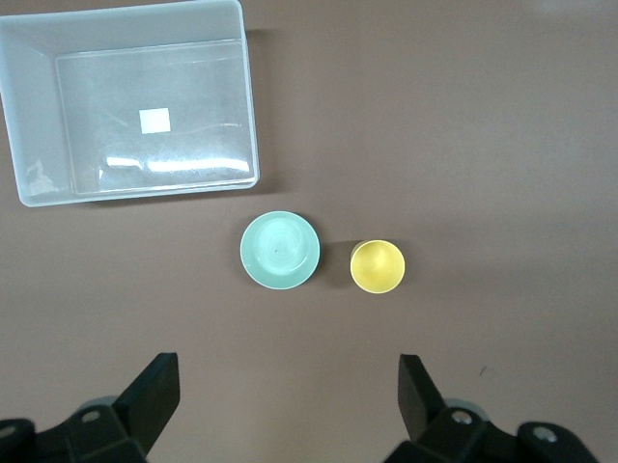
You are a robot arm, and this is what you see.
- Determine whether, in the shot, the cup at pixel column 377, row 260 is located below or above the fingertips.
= above
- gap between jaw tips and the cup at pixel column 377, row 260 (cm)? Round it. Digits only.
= 43
